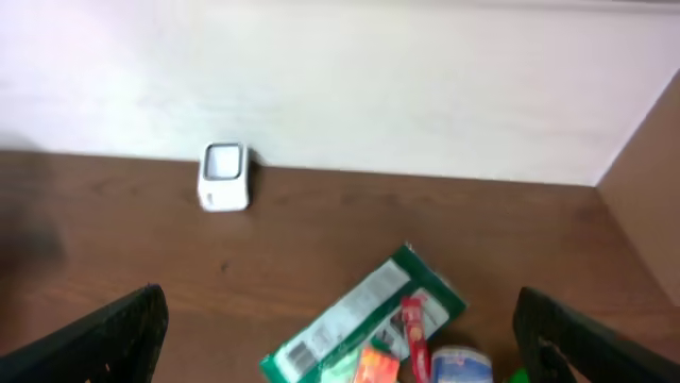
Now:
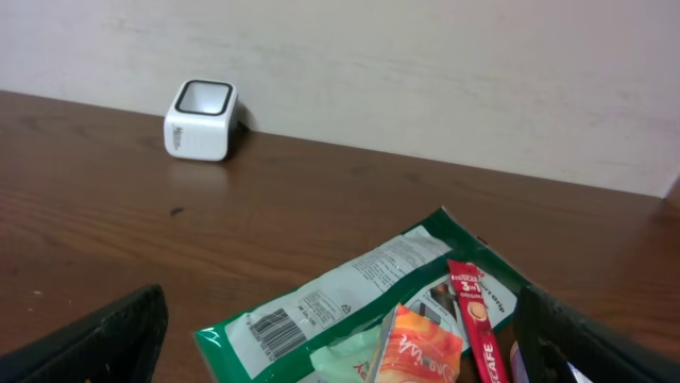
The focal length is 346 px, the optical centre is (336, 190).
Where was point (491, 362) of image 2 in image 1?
[421, 364]
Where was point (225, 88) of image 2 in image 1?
[237, 148]
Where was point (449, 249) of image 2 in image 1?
[408, 279]
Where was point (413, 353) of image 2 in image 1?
[370, 379]
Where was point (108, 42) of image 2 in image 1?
[136, 112]
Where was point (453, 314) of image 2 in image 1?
[402, 335]
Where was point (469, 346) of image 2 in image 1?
[409, 355]
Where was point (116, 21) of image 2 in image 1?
[139, 98]
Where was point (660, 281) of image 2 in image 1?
[557, 280]
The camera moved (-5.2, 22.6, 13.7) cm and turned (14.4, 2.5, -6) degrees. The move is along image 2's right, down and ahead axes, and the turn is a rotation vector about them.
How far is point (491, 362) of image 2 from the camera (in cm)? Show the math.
Same point in image 1: (421, 364)
Lens distortion: small
Without the rotation = (421, 364) rotated by (-14.4, -2.5, 6) degrees = (393, 498)
Shift in y = 498 − 362 = 136 px
Pixels from centre = 498 − 190 = 308 px
Depth = (focal length × move down − pixels from centre × move ahead) / shift = (346 × 22.6 − 308 × 13.7) / 136 = (7819.6 − 4219.6) / 136 = 3600 / 136 = 26.5 cm
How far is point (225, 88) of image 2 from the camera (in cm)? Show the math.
Same point in image 1: (237, 148)
Lens distortion: small
Without the rotation = (237, 148) rotated by (-14.4, -2.5, 6) degrees = (221, 224)
Shift in y = 224 − 88 = 136 px
Pixels from centre = 224 − 190 = 34 px
Depth = (focal length × move down − pixels from centre × move ahead) / shift = (346 × 22.6 − 34 × 13.7) / 136 = (7819.6 − 465.8) / 136 = 7353.8 / 136 = 54.1 cm
